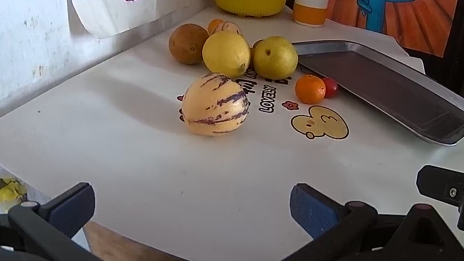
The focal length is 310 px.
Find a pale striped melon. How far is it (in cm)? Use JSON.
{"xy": [216, 105], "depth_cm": 22.9}
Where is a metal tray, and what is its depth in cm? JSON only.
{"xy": [411, 98], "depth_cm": 33.7}
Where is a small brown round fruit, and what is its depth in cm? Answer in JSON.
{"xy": [188, 38], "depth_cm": 36.8}
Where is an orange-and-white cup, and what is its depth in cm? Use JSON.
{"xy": [310, 6], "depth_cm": 60.9}
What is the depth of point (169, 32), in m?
0.502
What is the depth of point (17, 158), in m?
0.175
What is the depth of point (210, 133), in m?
0.243
